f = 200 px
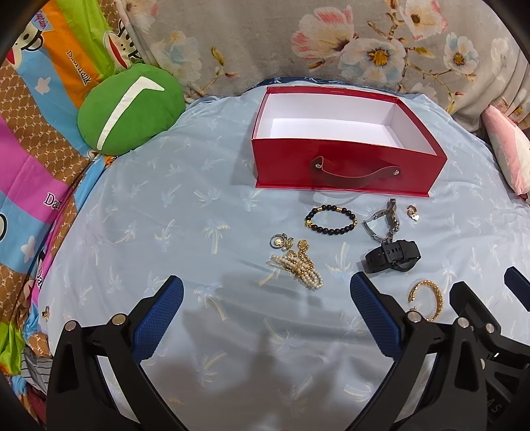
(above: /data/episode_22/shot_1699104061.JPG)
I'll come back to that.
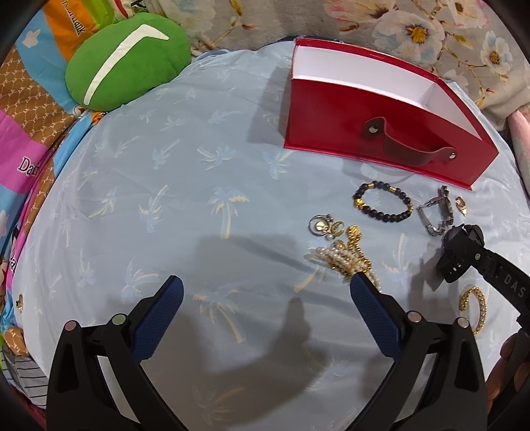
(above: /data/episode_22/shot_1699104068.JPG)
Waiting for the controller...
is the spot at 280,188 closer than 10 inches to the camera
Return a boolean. true
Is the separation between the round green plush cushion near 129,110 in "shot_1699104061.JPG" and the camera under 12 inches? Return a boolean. false
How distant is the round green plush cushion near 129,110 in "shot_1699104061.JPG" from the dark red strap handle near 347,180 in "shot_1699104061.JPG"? My estimate is 23.6 inches.
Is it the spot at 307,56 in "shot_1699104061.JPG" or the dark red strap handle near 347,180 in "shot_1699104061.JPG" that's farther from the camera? Looks like the spot at 307,56 in "shot_1699104061.JPG".
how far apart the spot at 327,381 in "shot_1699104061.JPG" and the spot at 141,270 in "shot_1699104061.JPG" About 11.4 inches.
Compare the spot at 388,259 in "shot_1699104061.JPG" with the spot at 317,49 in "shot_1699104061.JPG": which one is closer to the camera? Looks like the spot at 388,259 in "shot_1699104061.JPG".
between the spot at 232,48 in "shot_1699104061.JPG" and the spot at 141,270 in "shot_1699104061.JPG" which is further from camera I'd go with the spot at 232,48 in "shot_1699104061.JPG".
